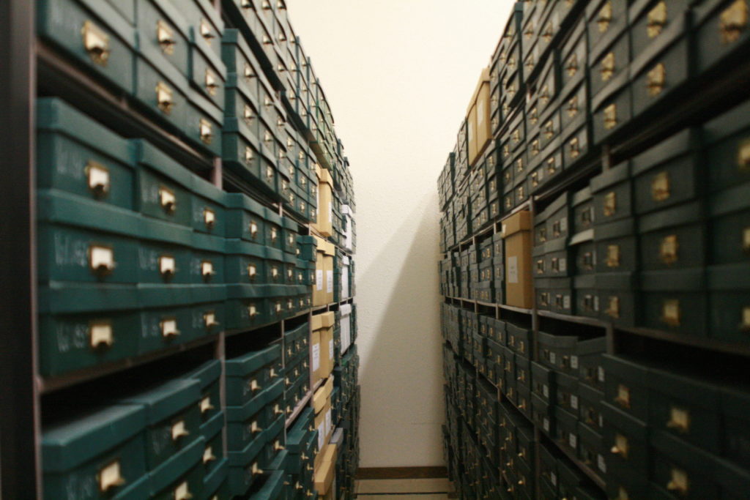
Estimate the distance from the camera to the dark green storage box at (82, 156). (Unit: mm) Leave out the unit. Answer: 1022
